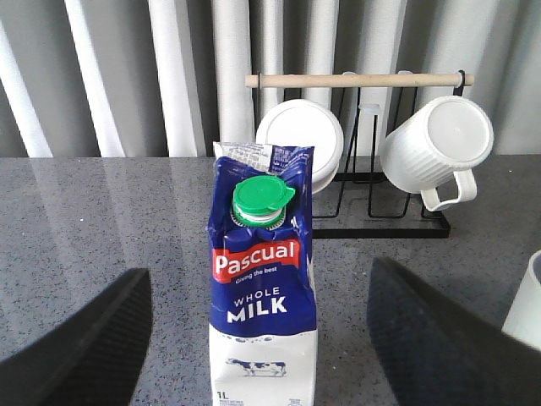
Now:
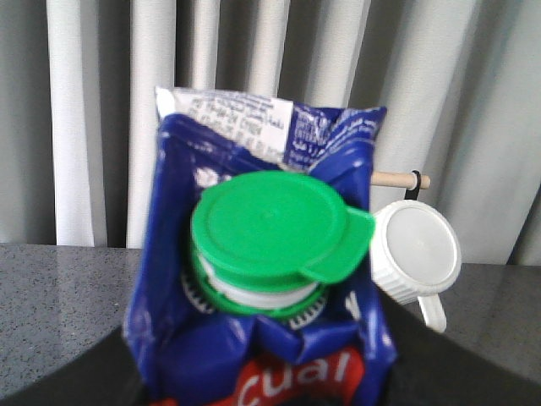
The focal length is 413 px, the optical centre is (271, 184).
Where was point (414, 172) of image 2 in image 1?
[460, 72]
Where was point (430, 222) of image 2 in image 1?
[468, 112]
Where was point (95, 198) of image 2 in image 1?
[194, 117]
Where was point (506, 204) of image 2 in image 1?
out of view
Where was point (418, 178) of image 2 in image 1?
[463, 77]
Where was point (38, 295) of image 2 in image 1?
[165, 191]
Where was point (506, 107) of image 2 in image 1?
out of view
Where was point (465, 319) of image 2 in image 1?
[513, 199]
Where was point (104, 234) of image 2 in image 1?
[203, 147]
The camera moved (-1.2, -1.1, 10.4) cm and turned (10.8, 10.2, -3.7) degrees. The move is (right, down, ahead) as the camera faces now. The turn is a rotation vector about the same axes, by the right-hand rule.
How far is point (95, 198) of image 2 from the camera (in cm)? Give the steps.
In image 1: (194, 117)
Lens distortion: small
Without the rotation = (194, 117) rotated by (-10.8, -10.2, 3.7) degrees = (118, 187)
Shift in x = 118 − 95 = 23 px
Pixels from centre = 118 − 271 = -153 px
Depth = (focal length × move right − pixels from centre × move ahead) ÷ shift = (413 × (-1.2) − (-153) × 10.4) ÷ 23 = (-495.6 − (-1591.2)) ÷ 23 = 1095.6 ÷ 23 = 47.6 cm
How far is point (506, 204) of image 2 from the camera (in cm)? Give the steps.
In image 1: out of view, so can't triangulate
Depth ≈ 59.6 cm
